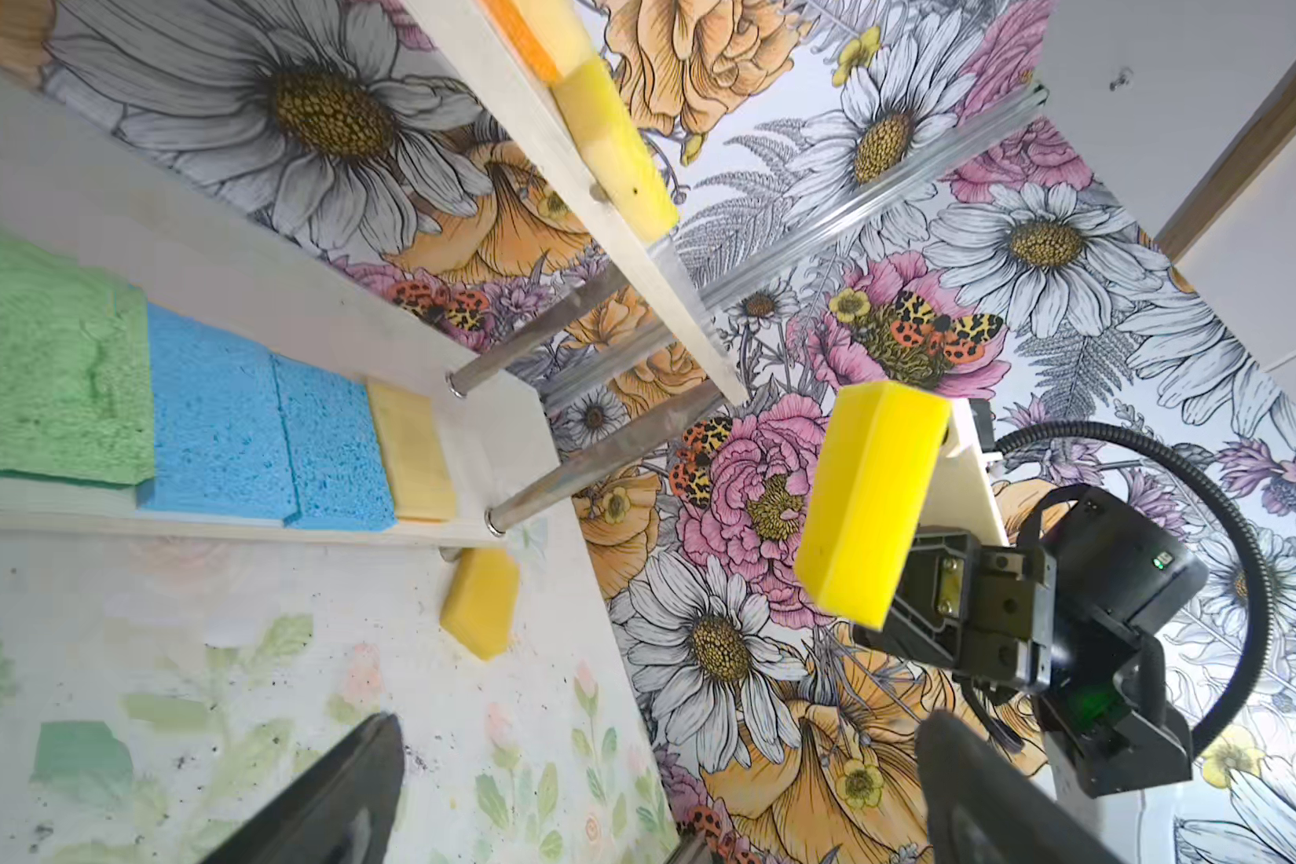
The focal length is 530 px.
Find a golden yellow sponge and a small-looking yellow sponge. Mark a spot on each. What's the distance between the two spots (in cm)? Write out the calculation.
Golden yellow sponge: at (616, 155), depth ≈ 19.4 cm
Small-looking yellow sponge: at (485, 583), depth ≈ 55.6 cm
Difference across the image ≈ 29.0 cm
Depth difference = 55.6 - 19.4 = 36.2 cm
Straight-line distance = √(difference across the image² + depth difference²) = √(29.0² + 36.2²) = 46.4 cm
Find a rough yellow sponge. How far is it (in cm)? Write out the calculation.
Position in the image: (888, 423)
Edges: (814, 483), (918, 516)
Apparent size = √((918 - 814)² + (516 - 483)²) = 109 px
Real size ≈ 4.1 cm
Distance = focal length × real size / apparent size = 530 × 4.1 / 109 = 19.9 cm
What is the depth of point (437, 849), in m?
0.41
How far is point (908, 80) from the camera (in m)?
0.74
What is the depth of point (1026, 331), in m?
0.78
